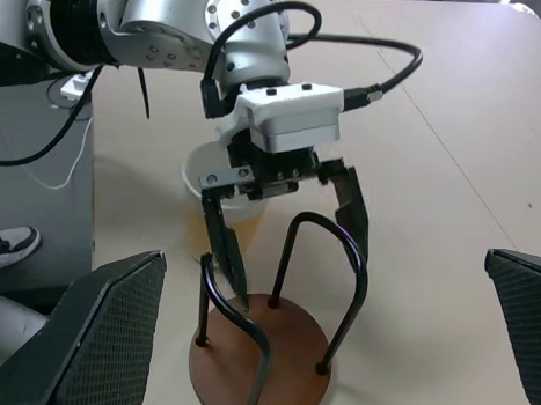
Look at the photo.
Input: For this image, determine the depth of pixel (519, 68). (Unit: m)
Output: 0.725 meters, roughly.
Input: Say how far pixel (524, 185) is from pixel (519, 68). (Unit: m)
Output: 0.300 meters
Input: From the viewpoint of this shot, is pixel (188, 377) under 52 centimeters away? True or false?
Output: True.
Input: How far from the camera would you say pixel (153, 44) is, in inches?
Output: 12.3 inches from the camera.
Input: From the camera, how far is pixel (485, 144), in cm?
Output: About 56.6 centimeters from the camera.
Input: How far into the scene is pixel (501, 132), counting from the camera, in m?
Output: Around 0.588 meters.
